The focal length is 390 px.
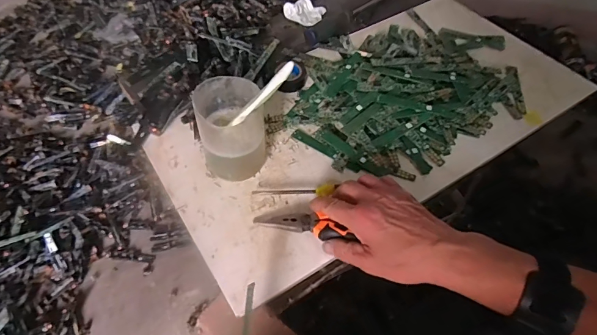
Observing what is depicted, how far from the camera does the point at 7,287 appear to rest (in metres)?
0.767

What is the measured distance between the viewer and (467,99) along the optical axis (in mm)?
534

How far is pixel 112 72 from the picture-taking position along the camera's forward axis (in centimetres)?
113.0

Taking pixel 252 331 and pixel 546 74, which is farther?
pixel 252 331

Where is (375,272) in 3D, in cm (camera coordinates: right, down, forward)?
(7.0, 9.6, 36.9)

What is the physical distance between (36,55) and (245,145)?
1088 mm

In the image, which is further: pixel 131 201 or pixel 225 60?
pixel 131 201

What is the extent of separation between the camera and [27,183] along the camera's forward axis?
906mm

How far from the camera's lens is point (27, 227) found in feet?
2.666

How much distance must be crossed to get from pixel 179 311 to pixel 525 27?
116.1 centimetres

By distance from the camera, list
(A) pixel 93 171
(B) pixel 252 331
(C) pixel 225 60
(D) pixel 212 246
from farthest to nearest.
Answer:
(A) pixel 93 171
(B) pixel 252 331
(C) pixel 225 60
(D) pixel 212 246

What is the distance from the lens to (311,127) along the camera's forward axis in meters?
0.518

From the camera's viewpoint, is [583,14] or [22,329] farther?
[583,14]

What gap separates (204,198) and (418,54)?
1.182 ft

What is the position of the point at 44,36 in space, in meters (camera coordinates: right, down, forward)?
(-0.807, -0.415, 1.197)

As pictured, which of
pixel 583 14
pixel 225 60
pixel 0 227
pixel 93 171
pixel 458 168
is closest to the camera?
pixel 458 168

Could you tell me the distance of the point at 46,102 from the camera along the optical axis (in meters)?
1.050

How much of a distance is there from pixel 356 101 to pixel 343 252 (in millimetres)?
219

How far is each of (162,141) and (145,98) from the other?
0.087 meters

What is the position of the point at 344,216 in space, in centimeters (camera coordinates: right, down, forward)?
(4.3, 4.7, 38.0)

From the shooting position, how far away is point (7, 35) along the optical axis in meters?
1.183

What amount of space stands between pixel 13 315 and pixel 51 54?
0.779m

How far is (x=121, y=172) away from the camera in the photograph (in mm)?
940
